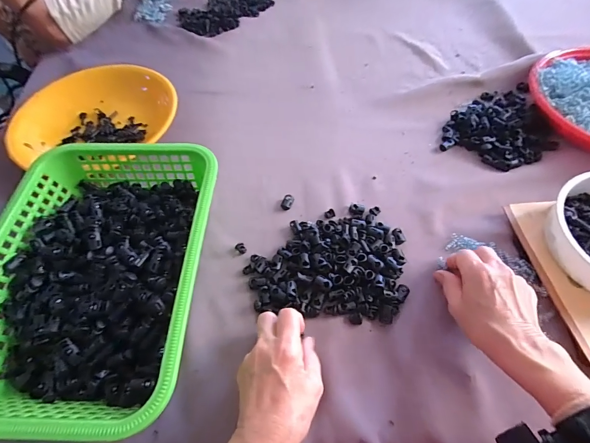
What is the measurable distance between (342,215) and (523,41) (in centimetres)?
54.5

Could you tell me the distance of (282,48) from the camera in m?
0.63

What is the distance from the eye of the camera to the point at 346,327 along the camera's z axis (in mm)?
343

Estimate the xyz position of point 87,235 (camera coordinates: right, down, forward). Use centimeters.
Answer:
(-22.3, 1.5, 34.0)

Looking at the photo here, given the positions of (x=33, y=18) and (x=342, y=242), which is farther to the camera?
(x=33, y=18)

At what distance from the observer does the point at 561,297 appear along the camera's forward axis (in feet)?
1.14

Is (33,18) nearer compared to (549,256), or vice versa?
(549,256)

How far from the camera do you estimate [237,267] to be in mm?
384

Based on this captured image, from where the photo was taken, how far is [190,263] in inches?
11.88

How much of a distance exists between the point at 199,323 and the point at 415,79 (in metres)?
0.54

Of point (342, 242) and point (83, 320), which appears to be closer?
point (83, 320)

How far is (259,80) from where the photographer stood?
578 millimetres

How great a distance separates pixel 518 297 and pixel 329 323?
0.18 meters

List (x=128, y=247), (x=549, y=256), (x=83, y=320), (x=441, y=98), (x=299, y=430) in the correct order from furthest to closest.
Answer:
1. (x=441, y=98)
2. (x=549, y=256)
3. (x=128, y=247)
4. (x=83, y=320)
5. (x=299, y=430)

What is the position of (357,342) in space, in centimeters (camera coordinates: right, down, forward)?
(6.6, 12.8, 33.5)

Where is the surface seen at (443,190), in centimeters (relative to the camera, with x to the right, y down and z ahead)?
(20.6, -4.3, 43.7)

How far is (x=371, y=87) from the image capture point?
1.820ft

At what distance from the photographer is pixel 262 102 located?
544mm

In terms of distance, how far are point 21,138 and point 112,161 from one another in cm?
20.0

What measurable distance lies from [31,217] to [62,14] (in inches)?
16.86

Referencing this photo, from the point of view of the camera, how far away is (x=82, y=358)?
287 millimetres

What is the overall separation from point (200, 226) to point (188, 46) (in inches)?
19.47

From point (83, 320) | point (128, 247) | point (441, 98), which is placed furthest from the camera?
point (441, 98)
